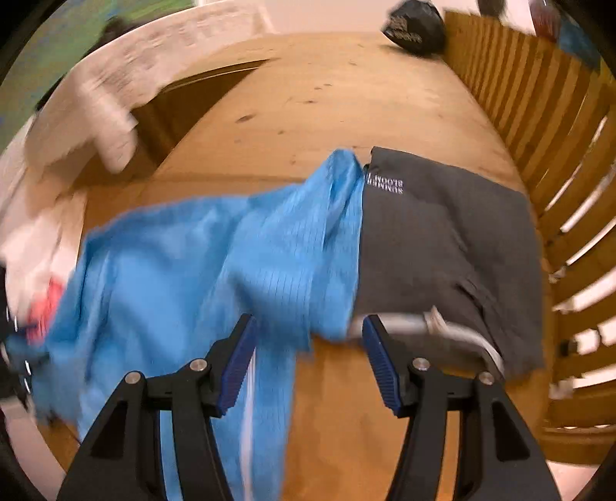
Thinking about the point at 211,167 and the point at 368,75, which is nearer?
the point at 211,167

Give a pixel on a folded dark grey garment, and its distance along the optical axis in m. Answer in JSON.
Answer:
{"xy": [442, 246], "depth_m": 0.200}

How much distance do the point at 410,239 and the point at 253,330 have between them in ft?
0.550

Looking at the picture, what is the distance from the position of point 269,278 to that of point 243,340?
8.5 centimetres

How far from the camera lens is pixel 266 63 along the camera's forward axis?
0.595m

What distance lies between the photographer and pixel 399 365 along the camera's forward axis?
7.6 centimetres

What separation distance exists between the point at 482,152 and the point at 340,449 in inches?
17.97

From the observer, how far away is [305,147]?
327 mm

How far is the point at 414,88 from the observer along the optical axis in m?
0.405

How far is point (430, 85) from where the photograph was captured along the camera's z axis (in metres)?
0.418

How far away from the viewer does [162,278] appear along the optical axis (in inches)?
8.90

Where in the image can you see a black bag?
(416, 23)

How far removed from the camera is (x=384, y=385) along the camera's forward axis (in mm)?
77

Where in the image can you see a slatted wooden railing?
(539,135)

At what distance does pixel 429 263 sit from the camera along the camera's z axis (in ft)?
0.643

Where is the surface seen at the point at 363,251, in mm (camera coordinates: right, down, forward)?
(48, -6, 212)

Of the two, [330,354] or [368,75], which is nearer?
[330,354]

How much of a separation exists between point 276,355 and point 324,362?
0.141ft

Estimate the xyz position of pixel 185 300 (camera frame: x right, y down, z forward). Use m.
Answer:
(-0.127, 0.042, 0.215)

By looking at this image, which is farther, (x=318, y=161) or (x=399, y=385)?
(x=318, y=161)
